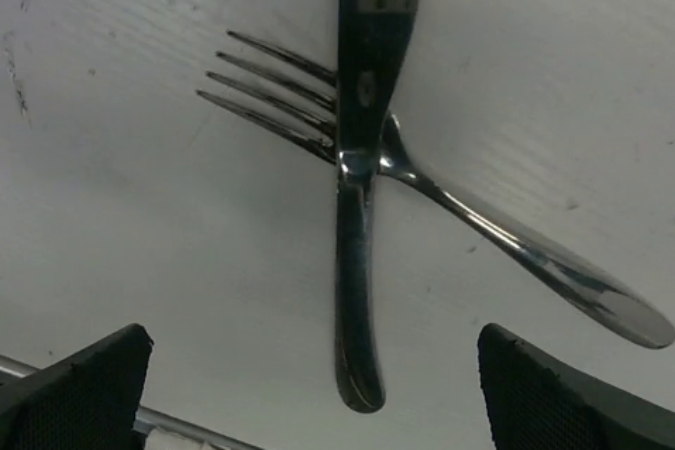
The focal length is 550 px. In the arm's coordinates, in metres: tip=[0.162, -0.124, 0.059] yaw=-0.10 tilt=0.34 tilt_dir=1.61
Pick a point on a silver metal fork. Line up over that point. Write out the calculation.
Silver metal fork: at (585, 285)
Going straight down, the gripper lands at: (319, 265)
Error right in the picture ≈ 0.097 m
Error up in the picture ≈ -0.005 m
Picture right, in the arm's axes = (cos(yaw), sin(yaw)) = (cos(-0.10), sin(-0.10)) = (0.995, -0.100)
Picture up, in the arm's axes = (-sin(yaw), cos(yaw)) = (0.100, 0.995)
Move = error right * picture right + error up * picture up = 0.097 * (0.995, -0.100) + (-0.005) * (0.100, 0.995) = (0.096, -0.015) m
New position = tip + move = (0.162, -0.124) + (0.096, -0.015) = (0.258, -0.139) m
Distance to move = sqrt(0.096^2 + (-0.015)^2) = 0.097 m
Lined up before the move (within 0.02 m)? 0.097 >= 0.02, so no
